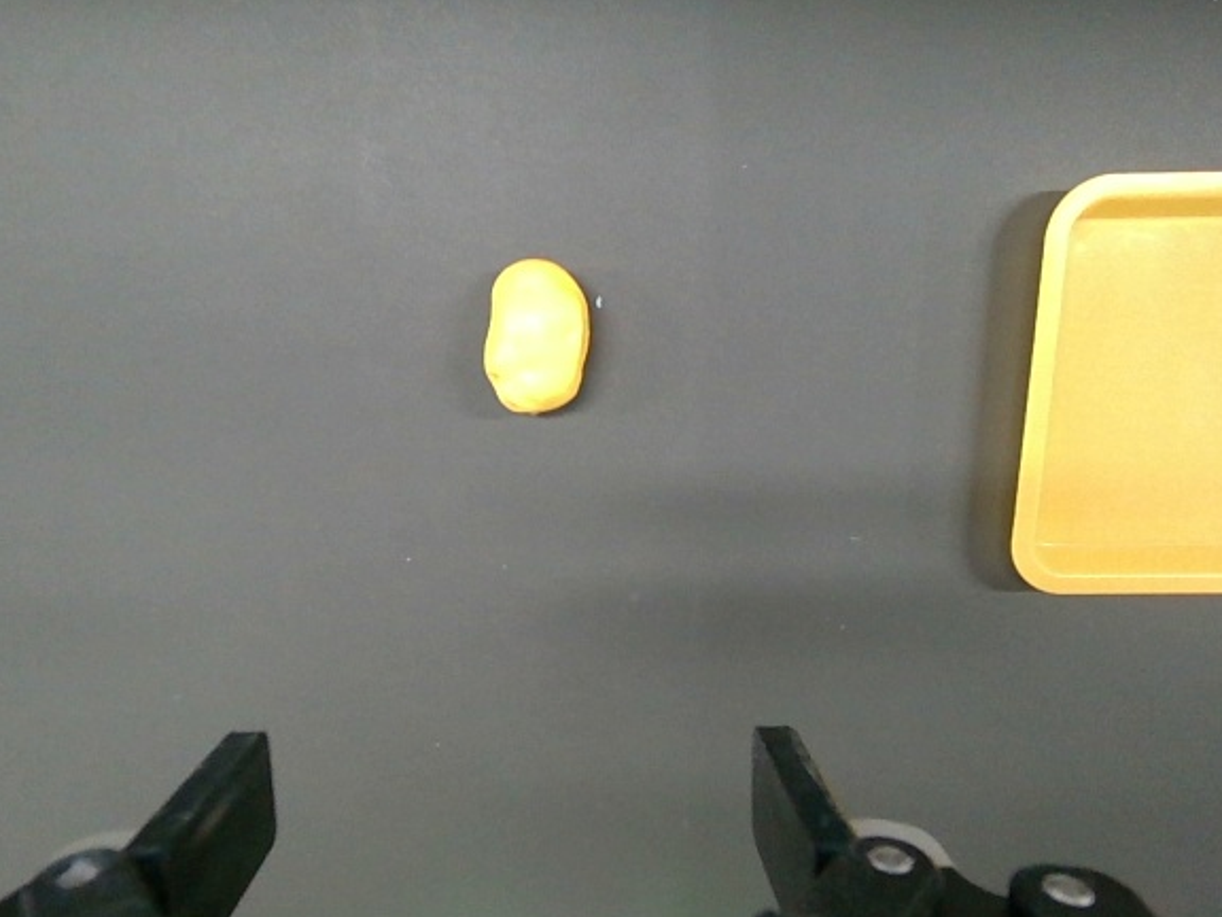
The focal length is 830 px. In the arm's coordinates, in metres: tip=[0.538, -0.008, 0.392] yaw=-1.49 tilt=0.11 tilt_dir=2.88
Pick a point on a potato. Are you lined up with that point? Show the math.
Potato: at (535, 336)
Going straight down, the gripper lands at: (573, 449)
Offset right in the picture ≈ -0.020 m
Offset up in the picture ≈ 0.077 m
Picture right, in the arm's axes = (cos(yaw), sin(yaw)) = (cos(-1.49), sin(-1.49)) = (0.081, -0.997)
Picture up, in the arm's axes = (-sin(yaw), cos(yaw)) = (0.997, 0.081)
Move = offset right · picture right + offset up · picture up = -0.020 · (0.081, -0.997) + 0.077 · (0.997, 0.081) = (0.075, 0.026) m
Target = tip + move = (0.538, -0.008) + (0.075, 0.026) = (0.613, 0.018) m
Length of the move = √(0.075² + 0.026²) = 0.079 m
Lined up (within 0.02 m)? 0.079 ≥ 0.02, so no
